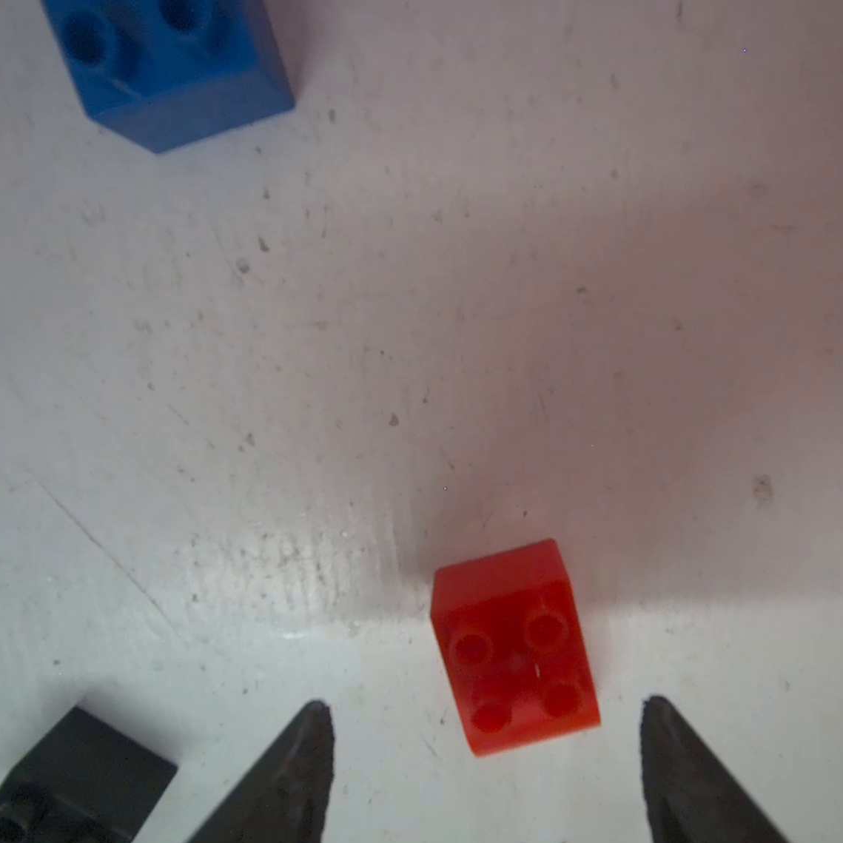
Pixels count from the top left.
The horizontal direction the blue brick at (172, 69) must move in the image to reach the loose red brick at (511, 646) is right.
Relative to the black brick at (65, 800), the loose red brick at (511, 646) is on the right in the image.
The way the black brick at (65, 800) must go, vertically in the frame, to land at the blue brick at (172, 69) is up.
